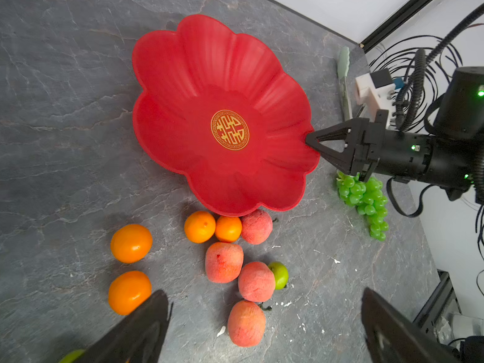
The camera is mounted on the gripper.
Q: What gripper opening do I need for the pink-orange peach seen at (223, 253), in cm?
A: Around 3.9 centimeters, I'd say.
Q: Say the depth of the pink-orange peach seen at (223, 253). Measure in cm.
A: 22.0 centimeters, roughly.
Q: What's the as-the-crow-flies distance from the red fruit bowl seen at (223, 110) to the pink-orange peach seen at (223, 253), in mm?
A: 187 millimeters or so.
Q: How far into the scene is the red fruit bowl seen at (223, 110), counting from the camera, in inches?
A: The red fruit bowl seen at (223, 110) sits about 11.9 inches away.
